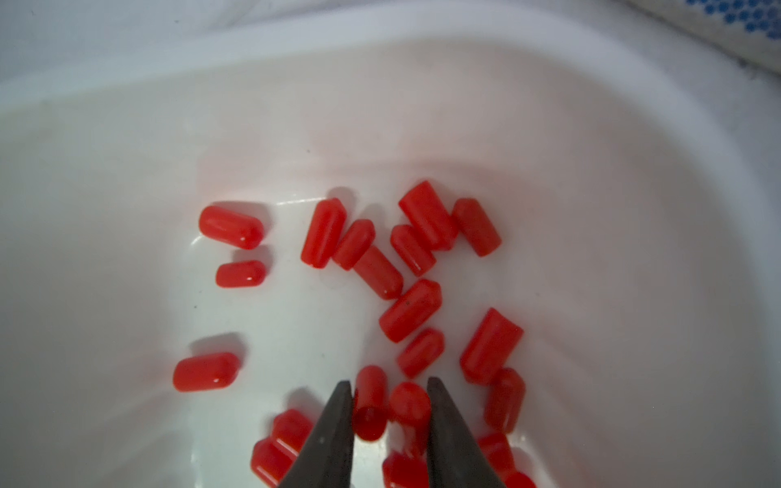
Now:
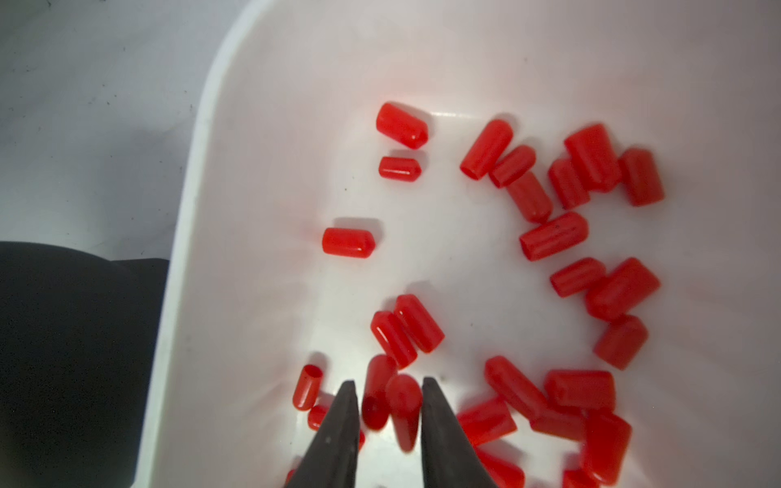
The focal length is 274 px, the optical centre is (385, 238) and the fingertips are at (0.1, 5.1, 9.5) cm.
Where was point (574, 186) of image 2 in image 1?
[417, 252]
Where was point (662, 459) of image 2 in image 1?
out of view
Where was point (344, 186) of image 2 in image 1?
[193, 303]
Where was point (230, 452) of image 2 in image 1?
out of view
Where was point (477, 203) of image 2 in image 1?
[334, 288]
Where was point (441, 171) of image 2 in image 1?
[290, 263]
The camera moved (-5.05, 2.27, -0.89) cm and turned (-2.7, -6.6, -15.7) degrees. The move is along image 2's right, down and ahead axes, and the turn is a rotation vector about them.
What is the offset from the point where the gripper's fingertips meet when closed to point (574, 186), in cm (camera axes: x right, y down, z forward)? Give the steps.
In image 1: (417, 252)
Lens distortion: small
Without the rotation = (417, 252) rotated by (2.7, 6.6, 15.7) degrees = (446, 252)
Disparity in x = 446 - 574 = -128 px
Pixels from centre = 446 - 385 = 61 px
Depth = (focal length * move right - pixels from centre * move ahead) / disparity = (274 * (-5.05) - 61 * (-0.89)) / (-128) = (-1383.7 - (-54.29)) / (-128) = -1329.41 / (-128) = 10.4 cm
Right of the camera ≈ 7.2 cm
Down from the camera ≈ -1.8 cm
Offset = (right, down, depth) - fingertips = (7.2, -1.8, 10.4) - (0.1, 5.1, 9.5) = (7.1, -6.9, 0.9) cm
If I closed now, would that point be between the fingertips? no
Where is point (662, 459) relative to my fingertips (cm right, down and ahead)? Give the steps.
In image 1: out of view, so can't triangulate
Estimated depth ≈ 9.1 cm
Right of the camera ≈ 9.3 cm
Down from the camera ≈ 6.8 cm
Offset = (right, down, depth) - fingertips = (9.3, 6.8, 9.1) - (0.1, 5.1, 9.5) = (9.2, 1.7, -0.4) cm
If I closed now, would that point be between the fingertips? no
